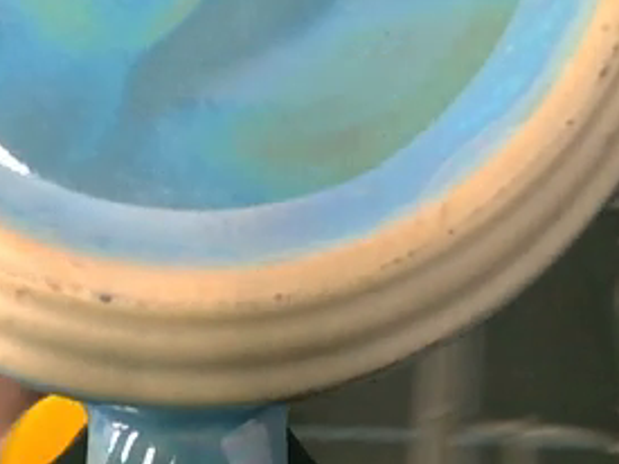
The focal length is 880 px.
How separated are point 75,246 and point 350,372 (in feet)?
0.077

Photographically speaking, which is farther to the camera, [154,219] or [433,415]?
[433,415]

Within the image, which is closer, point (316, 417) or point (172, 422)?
point (172, 422)

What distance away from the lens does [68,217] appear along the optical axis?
0.065 meters

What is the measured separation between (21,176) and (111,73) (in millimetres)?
11

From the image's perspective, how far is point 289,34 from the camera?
0.073m

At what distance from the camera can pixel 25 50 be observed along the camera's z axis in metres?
0.069

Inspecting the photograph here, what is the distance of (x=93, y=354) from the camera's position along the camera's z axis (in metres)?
0.064

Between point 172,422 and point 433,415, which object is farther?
point 433,415

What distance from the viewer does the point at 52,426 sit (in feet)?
1.217

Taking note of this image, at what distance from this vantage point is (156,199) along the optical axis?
0.067 metres

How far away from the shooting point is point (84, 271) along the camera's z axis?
0.062 metres

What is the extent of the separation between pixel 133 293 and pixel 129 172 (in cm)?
1.1

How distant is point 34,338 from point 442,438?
339mm

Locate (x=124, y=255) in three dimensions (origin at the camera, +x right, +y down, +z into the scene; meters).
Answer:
(-0.014, 0.002, 0.064)

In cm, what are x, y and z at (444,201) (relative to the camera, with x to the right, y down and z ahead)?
(1.0, -0.2, 6.9)

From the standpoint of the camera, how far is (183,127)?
0.070 meters

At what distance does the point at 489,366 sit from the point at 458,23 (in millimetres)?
326

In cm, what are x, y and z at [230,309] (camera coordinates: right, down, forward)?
(-0.6, 0.6, 6.4)

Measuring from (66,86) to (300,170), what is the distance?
0.064 feet

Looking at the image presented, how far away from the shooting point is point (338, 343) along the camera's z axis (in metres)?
0.068
